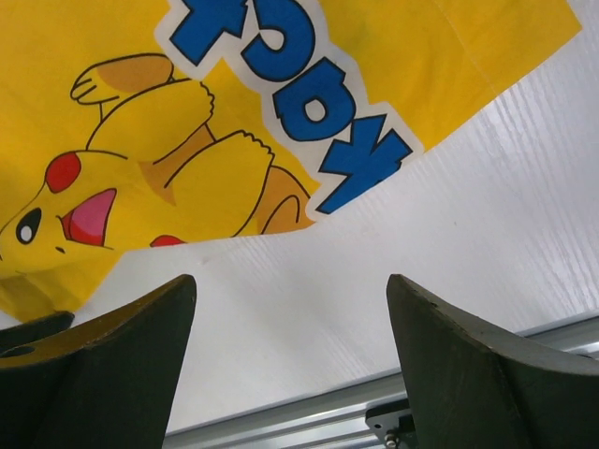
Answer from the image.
Which is at less depth: pixel (140,96) or pixel (379,397)? -> pixel (140,96)
does the camera sit more than 300 mm from pixel (518,22)
Reply YES or NO. -> NO
Does pixel (569,99) lie beyond 390 mm of the camera? Reply YES or NO. -> NO
What's the camera's distance to pixel (490,307)? -> about 274 mm
distance camera pixel (504,16) -> about 183 mm
What's the spatial distance between pixel (518,22) and pixel (140,96)? -> about 221 mm
What's the 3D distance pixel (569,99) to pixel (379,397)? -> about 283 mm
Pixel (130,271) — depth? -> about 316 mm
